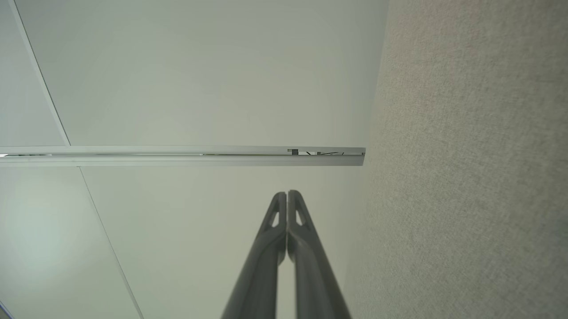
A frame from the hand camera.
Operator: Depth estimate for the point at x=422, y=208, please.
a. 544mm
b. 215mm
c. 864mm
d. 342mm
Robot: b. 215mm
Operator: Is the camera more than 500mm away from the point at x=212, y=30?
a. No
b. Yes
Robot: b. Yes
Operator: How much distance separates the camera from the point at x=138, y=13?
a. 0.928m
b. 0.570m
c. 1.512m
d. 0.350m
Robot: b. 0.570m
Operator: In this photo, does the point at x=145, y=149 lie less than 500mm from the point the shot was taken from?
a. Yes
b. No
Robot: b. No
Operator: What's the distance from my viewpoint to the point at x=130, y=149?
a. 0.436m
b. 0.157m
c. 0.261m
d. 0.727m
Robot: d. 0.727m
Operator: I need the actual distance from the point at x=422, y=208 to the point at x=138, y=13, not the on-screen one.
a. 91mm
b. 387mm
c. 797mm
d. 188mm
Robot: c. 797mm
